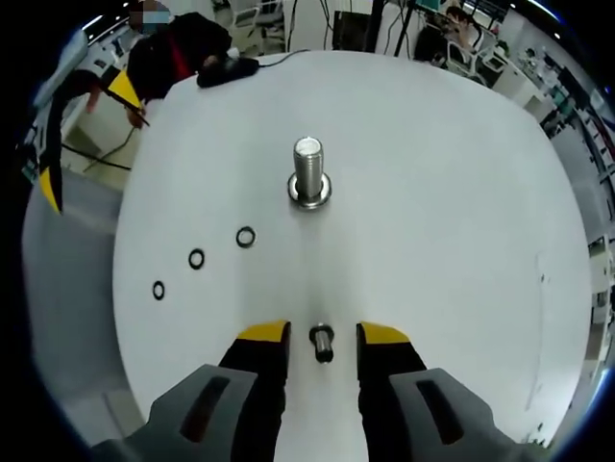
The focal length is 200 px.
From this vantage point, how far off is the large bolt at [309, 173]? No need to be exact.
Around 0.13 meters.

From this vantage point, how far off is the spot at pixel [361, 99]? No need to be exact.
Around 0.22 meters.

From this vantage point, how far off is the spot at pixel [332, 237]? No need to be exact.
Around 0.17 meters.

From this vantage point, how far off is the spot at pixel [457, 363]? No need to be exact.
Around 0.13 meters.

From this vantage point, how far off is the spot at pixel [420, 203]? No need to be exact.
Around 0.18 meters.

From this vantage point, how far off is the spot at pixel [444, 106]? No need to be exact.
Around 0.23 meters.

